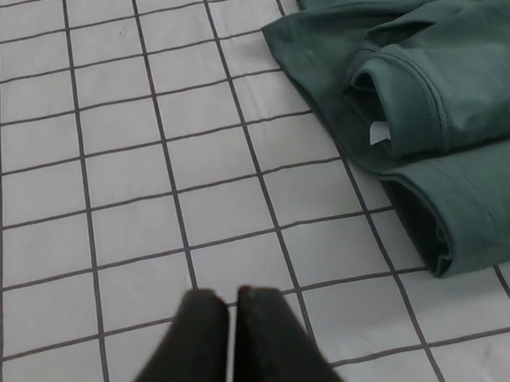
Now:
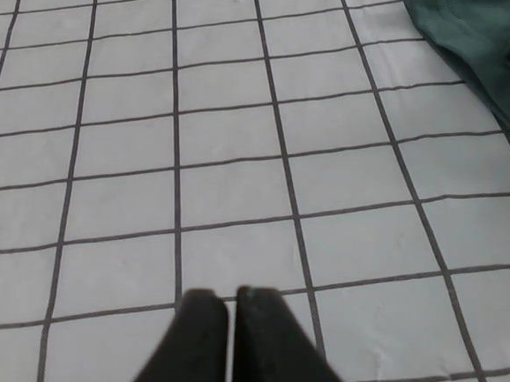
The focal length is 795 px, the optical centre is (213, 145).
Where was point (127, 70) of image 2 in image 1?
[35, 114]
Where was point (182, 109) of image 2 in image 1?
[87, 152]
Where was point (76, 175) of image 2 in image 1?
[4, 224]
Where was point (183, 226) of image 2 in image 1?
[99, 264]
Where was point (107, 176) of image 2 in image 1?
[31, 223]
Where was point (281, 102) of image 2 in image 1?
[168, 140]
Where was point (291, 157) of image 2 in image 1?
[180, 193]
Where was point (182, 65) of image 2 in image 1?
[82, 107]
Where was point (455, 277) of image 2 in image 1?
[305, 293]
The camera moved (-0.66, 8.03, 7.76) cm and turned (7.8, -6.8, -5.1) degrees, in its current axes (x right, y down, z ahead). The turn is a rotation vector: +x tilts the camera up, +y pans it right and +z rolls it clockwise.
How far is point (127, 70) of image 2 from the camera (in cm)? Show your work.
In image 1: (35, 114)
Lens distortion: small
Corrected for the turn = (35, 114) rotated by (-7.8, 6.8, 5.1) degrees = (130, 211)
Shift in y = 211 − 70 = 141 px
Pixels from centre = 211 − 145 = 66 px
Depth = (focal length × move down − pixels from centre × move ahead) / shift = (795 × 8.03 − 66 × 7.76) / 141 = (6383.85 − 512.16) / 141 = 5871.69 / 141 = 41.6 cm
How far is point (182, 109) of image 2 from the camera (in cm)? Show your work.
In image 1: (87, 152)
Lens distortion: small
Corrected for the turn = (87, 152) rotated by (-7.8, 6.8, 5.1) degrees = (177, 253)
Shift in y = 253 − 109 = 144 px
Pixels from centre = 253 − 145 = 108 px
Depth = (focal length × move down − pixels from centre × move ahead) / shift = (795 × 8.03 − 108 × 7.76) / 144 = (6383.85 − 838.08) / 144 = 5545.77 / 144 = 38.5 cm
